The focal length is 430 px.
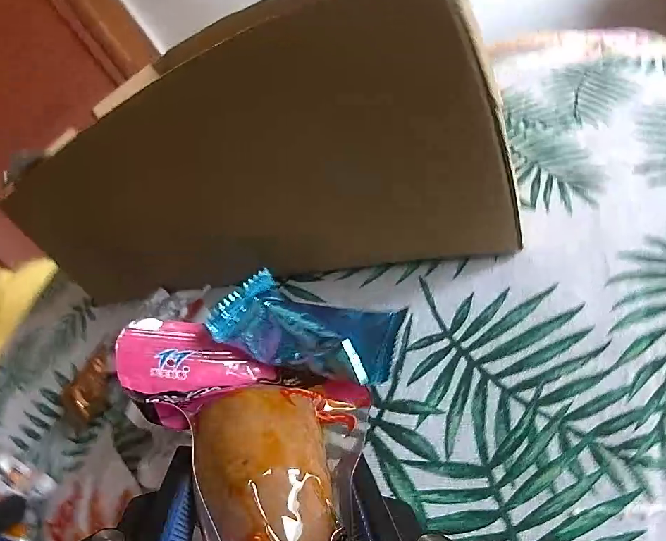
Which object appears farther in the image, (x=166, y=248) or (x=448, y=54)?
(x=166, y=248)

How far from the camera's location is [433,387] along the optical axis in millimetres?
147

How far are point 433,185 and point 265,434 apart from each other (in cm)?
11.3

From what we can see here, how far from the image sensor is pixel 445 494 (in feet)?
0.385

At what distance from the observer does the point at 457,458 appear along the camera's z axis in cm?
12.4

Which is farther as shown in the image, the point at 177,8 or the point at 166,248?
the point at 177,8

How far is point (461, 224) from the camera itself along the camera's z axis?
173 mm

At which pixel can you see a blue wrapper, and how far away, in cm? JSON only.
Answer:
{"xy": [301, 338], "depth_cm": 12.5}

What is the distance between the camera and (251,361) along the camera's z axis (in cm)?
12.3

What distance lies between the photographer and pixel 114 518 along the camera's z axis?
134 millimetres

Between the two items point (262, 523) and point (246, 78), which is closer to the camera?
point (262, 523)

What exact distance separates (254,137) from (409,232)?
0.243 feet

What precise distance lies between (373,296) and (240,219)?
2.79 inches

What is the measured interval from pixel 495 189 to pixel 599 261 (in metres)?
0.054

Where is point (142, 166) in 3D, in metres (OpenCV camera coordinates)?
(-0.085, -0.051, 0.184)

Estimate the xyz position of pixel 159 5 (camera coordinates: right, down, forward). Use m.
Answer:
(-0.783, -1.379, 1.763)

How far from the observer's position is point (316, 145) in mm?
161

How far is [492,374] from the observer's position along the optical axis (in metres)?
0.142
